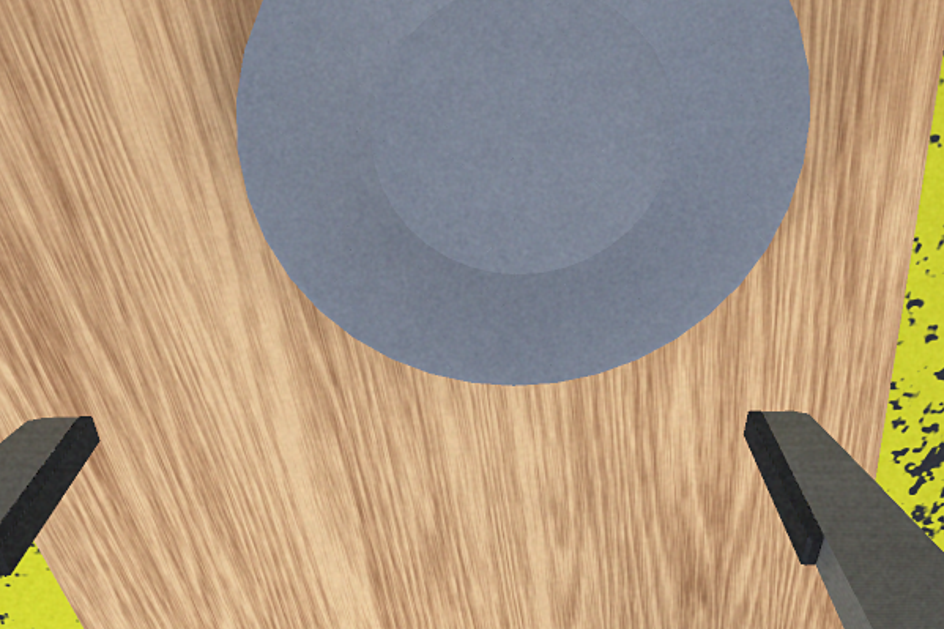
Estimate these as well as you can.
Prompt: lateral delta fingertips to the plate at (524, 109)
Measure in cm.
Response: About 2.2 cm to the right, I think.

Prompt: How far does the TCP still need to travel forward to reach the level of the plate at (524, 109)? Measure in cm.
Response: 14.3 cm along the approach axis.

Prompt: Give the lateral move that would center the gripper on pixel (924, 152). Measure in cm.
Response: 16.5 cm to the right.

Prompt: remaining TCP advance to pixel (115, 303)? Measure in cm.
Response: 14.1 cm or so.

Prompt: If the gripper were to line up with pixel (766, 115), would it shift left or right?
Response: right

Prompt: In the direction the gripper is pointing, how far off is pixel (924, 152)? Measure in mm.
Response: That'd be 152 mm.

